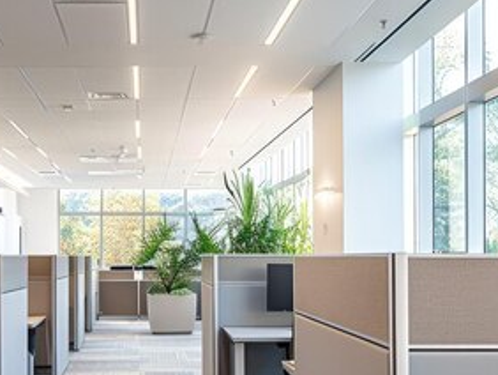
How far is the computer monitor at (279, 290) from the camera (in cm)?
467.6
